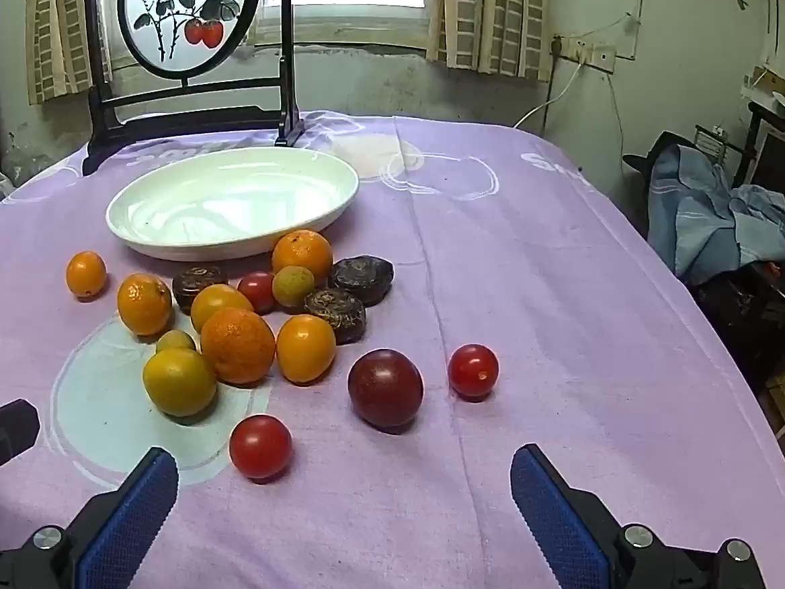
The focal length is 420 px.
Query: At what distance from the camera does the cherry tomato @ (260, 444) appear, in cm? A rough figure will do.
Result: Around 18cm
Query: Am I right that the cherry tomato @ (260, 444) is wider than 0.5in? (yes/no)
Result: Yes
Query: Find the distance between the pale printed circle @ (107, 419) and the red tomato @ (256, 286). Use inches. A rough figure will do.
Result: Around 5in
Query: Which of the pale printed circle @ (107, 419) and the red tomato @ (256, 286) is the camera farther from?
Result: The red tomato
